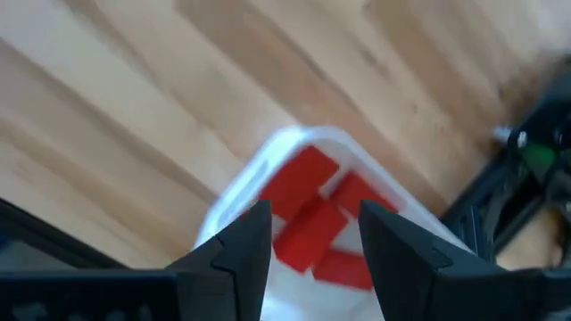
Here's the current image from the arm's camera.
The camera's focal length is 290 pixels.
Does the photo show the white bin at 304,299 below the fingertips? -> yes
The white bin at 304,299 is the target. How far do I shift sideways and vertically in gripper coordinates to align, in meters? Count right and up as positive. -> (0.003, -0.166)
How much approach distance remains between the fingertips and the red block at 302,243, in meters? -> 0.096
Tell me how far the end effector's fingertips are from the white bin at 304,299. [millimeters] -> 204
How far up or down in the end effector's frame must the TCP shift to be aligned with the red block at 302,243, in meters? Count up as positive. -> -0.086
